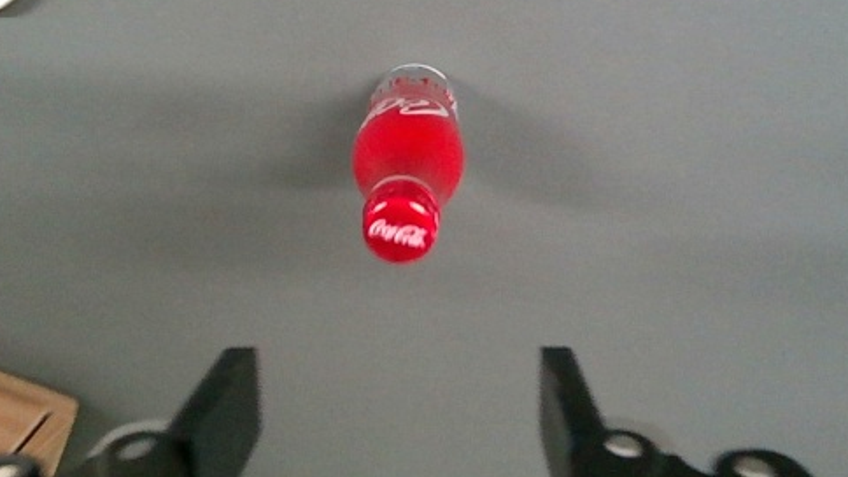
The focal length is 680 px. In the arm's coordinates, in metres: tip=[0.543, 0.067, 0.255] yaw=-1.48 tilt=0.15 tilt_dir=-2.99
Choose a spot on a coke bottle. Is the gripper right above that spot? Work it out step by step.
Coke bottle: at (407, 146)
Going straight down, the gripper lands at: (402, 230)
Offset right in the picture ≈ 0.000 m
Offset up in the picture ≈ 0.016 m
Picture right, in the arm's axes = (cos(yaw), sin(yaw)) = (cos(-1.48), sin(-1.48)) = (0.091, -0.996)
Picture up, in the arm's axes = (-sin(yaw), cos(yaw)) = (0.996, 0.091)
Move = offset right · picture right + offset up · picture up = 0.000 · (0.091, -0.996) + 0.016 · (0.996, 0.091) = (0.016, 0.001) m
Target = tip + move = (0.543, 0.067) + (0.016, 0.001) = (0.559, 0.068) m
Length of the move = √(0.016² + 0.001²) = 0.016 m
Lined up (within 0.02 m)? 0.016 < 0.02, so yes
